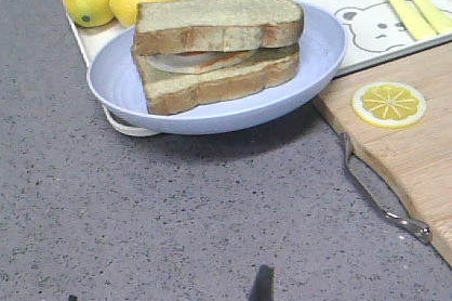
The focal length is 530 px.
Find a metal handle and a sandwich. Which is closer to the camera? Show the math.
Metal handle: pixel (406, 223), depth ~ 36.6 cm
Sandwich: pixel (211, 50), depth ~ 42.2 cm
Compare the depths: 36.6 < 42.2
Answer: metal handle
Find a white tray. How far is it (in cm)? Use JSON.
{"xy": [370, 18], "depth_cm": 55.6}
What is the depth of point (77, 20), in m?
0.559
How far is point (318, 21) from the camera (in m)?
0.496
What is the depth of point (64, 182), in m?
0.428
